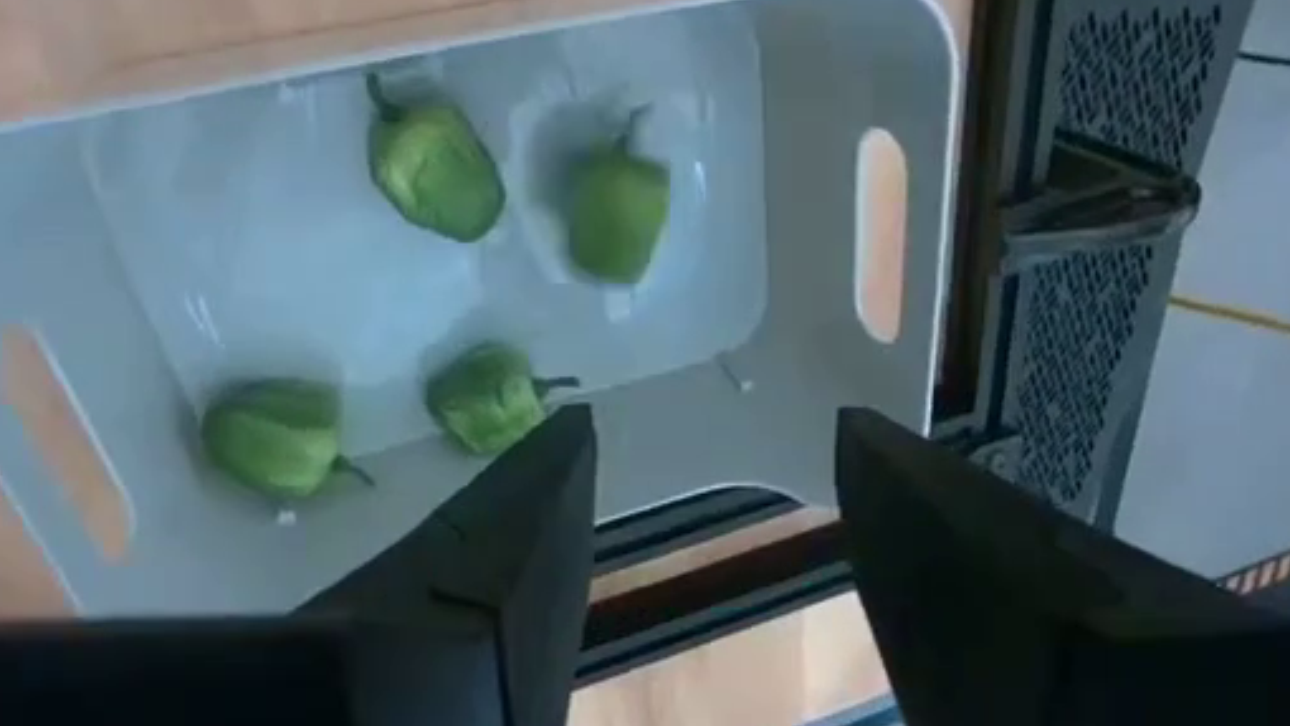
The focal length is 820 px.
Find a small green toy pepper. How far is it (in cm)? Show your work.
Location: (271, 416)
Edges: (208, 455), (338, 425)
Apparent size = √((338 − 208)² + (455 − 425)²) = 133 px
Actual size ≈ 3.5 cm
Depth = focal length × actual size / apparent size = 820 × 3.5 / 133 = 21.6 cm
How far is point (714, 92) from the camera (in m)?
0.235
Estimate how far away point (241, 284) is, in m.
0.218
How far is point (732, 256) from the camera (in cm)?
26.1
